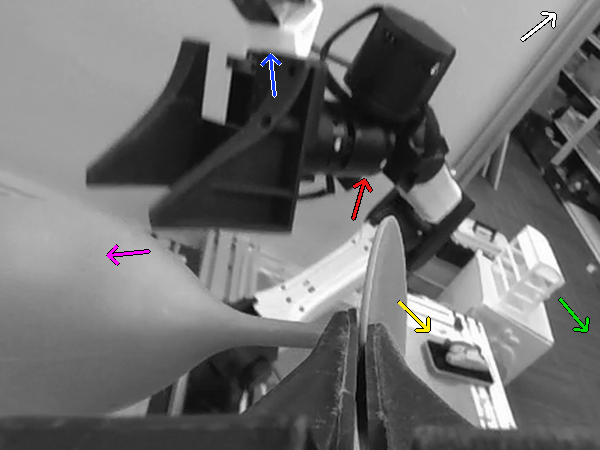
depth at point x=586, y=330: 3246 mm
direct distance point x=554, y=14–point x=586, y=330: 3099 mm
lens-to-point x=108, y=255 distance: 172 mm
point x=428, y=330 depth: 995 mm
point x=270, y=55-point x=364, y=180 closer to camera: point x=270, y=55
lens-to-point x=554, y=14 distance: 696 mm
